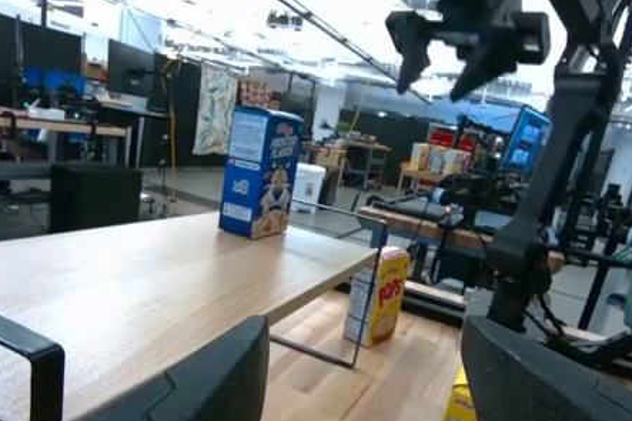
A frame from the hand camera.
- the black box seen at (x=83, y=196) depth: 3128 mm
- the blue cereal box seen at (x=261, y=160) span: 121 mm
